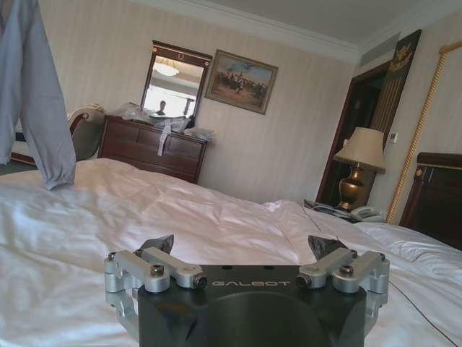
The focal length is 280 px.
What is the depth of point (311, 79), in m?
3.650
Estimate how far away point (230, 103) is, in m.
3.645
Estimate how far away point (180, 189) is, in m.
1.534
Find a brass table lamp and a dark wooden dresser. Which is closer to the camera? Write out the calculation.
Brass table lamp: at (363, 152), depth: about 230.3 cm
Dark wooden dresser: at (131, 142), depth: about 318.1 cm
Depths: 230.3 < 318.1
Closer to the camera: brass table lamp
